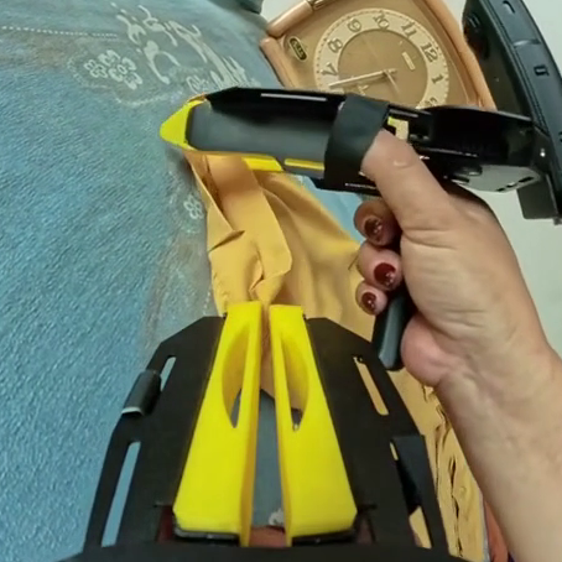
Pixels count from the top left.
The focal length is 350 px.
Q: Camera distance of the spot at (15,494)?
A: ~89 mm
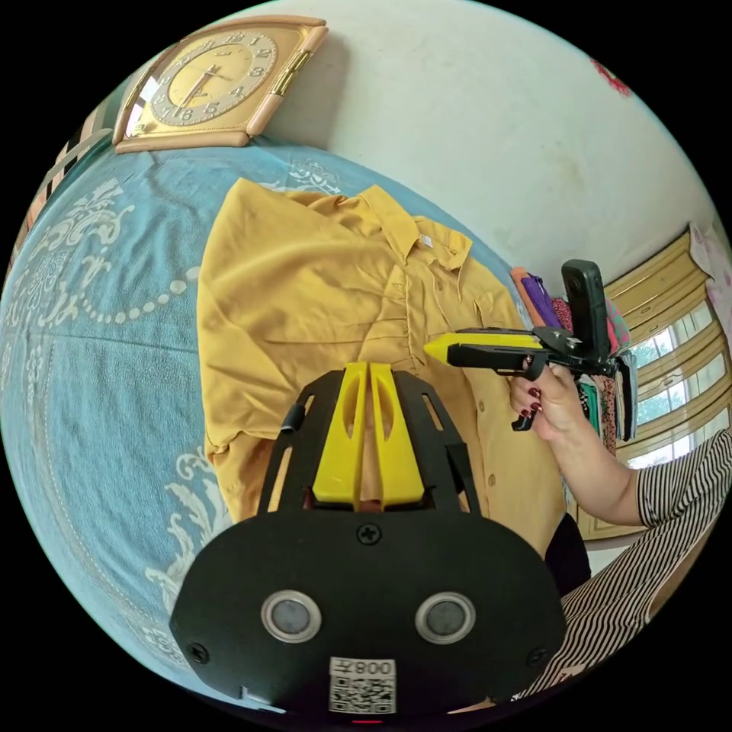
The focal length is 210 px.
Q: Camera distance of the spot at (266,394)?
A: ~149 mm
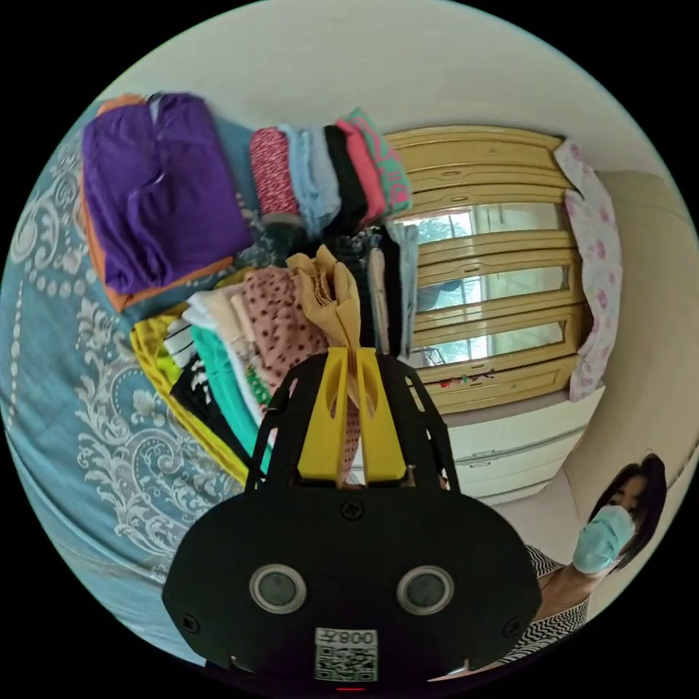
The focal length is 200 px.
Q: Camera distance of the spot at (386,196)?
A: ~481 mm
